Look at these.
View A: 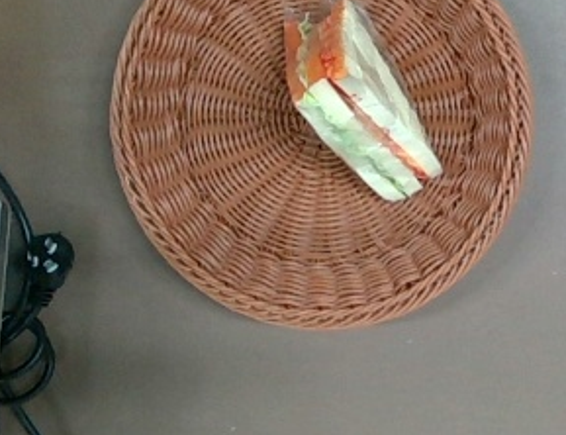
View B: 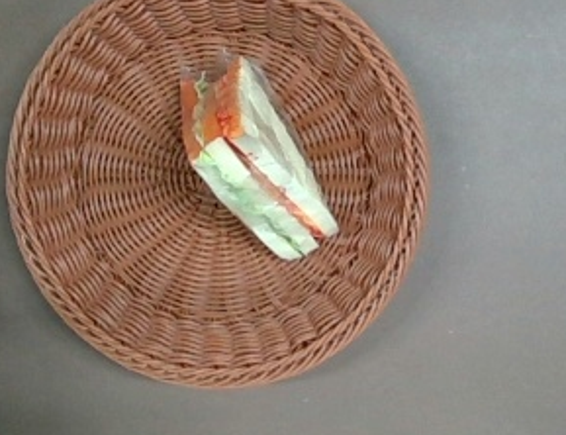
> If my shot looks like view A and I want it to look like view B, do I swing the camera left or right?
right
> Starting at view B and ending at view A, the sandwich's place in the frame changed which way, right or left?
right
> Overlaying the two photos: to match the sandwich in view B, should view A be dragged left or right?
left
